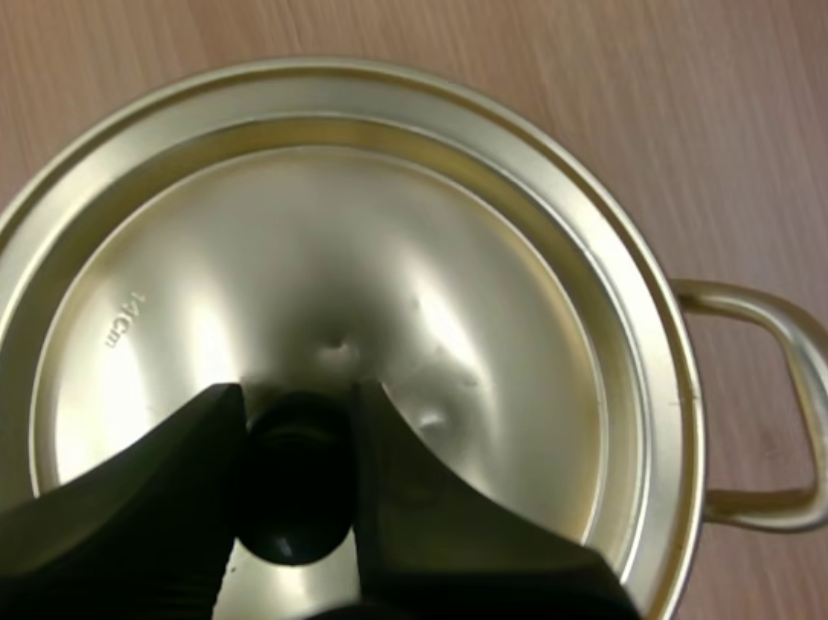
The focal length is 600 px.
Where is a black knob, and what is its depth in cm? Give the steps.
Location: (296, 489)
Edge pixels: (296, 393), (296, 565)
Size in the image = 565 - 393 = 172 px
Physical size ~ 3.2 cm
Distance = focal length * physical size / size in the image = 600 * 3.2 / 172 = 11.2 cm
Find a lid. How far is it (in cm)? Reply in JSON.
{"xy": [320, 284], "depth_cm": 14.4}
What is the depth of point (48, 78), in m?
0.228
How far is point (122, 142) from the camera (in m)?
0.143
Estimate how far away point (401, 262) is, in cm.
14.2
